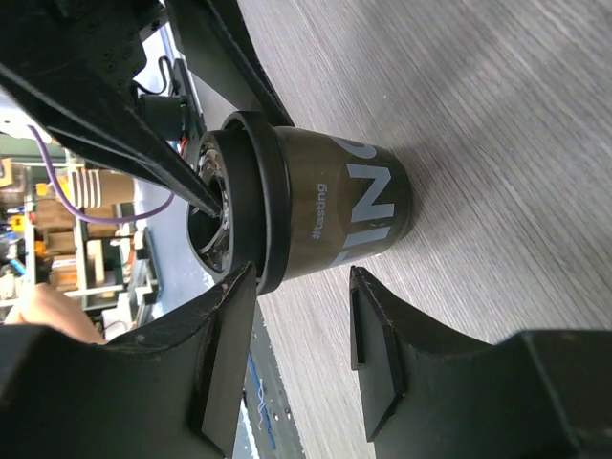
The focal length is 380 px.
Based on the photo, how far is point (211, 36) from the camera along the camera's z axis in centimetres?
15.6

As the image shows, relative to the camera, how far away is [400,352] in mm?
70

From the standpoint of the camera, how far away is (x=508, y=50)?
162mm

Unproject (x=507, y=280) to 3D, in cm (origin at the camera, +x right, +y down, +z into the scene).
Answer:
(9.1, 2.4, 17.0)

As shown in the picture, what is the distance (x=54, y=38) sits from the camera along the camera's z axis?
11.4 centimetres

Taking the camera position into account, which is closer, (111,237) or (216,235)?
(216,235)

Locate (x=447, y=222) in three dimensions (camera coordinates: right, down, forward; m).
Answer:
(0.073, -0.004, 0.195)

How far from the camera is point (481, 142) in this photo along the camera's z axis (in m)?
0.18

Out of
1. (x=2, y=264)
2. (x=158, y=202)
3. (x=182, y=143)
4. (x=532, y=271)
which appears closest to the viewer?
(x=532, y=271)

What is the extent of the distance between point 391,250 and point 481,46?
4.62 inches

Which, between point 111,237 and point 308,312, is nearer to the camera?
point 308,312

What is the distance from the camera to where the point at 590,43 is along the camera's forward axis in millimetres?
138

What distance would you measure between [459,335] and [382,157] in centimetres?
13.3

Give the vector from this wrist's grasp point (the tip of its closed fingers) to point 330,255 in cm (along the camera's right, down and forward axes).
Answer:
(1.3, -0.6, 2.5)

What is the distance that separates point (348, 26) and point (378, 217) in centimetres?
14.4

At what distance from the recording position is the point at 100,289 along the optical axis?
3598 mm

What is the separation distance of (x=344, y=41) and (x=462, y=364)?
253mm

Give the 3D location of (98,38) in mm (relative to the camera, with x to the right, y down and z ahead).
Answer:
(-86, -78, 152)

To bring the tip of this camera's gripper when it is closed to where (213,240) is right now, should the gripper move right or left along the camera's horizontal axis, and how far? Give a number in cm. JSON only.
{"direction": "left", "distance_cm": 4.3}

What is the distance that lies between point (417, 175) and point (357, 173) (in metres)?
0.05

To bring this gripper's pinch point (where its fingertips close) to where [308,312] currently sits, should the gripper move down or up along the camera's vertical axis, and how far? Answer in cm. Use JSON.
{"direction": "down", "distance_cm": 5.2}

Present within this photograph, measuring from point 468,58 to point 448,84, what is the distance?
0.047 feet

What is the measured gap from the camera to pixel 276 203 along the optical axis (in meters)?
0.15

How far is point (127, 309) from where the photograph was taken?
1.08 m

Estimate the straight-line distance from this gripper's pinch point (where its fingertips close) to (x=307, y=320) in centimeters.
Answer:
17.9

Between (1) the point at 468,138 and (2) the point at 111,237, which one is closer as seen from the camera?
(1) the point at 468,138

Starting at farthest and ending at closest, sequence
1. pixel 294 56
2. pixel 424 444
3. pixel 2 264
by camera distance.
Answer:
pixel 2 264, pixel 294 56, pixel 424 444
